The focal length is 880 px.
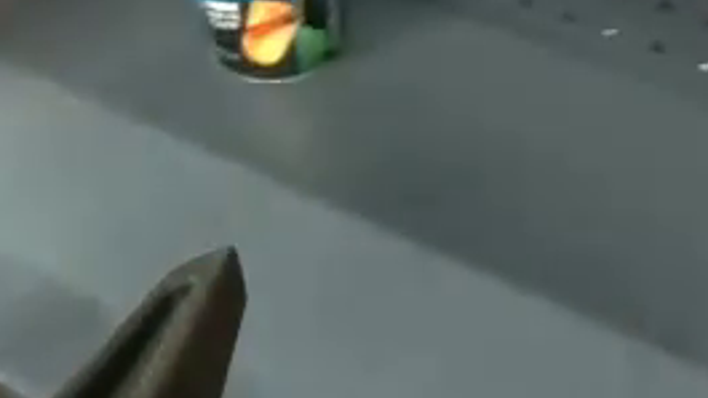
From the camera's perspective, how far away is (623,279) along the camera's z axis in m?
0.334

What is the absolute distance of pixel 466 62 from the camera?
432 mm

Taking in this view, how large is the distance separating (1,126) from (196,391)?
0.368 meters

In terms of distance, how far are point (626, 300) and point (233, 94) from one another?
0.214 metres

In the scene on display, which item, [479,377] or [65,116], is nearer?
[479,377]

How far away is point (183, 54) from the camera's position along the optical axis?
46.5 cm

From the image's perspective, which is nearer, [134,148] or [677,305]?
[677,305]

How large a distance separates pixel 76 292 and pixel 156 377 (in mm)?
289

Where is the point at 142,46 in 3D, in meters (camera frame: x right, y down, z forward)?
(-0.100, -0.073, 0.471)

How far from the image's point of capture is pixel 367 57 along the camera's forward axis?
1.462 feet

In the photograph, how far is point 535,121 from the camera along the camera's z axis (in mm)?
399

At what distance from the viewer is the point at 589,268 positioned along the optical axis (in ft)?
1.113

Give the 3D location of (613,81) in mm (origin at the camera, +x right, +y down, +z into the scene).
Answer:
(122, -56, 409)

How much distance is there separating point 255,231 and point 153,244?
0.136 ft

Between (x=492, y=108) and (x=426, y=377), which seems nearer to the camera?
(x=426, y=377)

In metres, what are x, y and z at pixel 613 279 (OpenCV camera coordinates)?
(0.101, 0.031, 0.334)

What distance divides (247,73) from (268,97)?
0.017 m

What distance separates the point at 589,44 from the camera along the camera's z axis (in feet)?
1.403

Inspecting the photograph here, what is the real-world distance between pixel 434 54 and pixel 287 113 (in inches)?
3.02

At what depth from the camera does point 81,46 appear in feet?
1.562

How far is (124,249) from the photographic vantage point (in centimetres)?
38.3
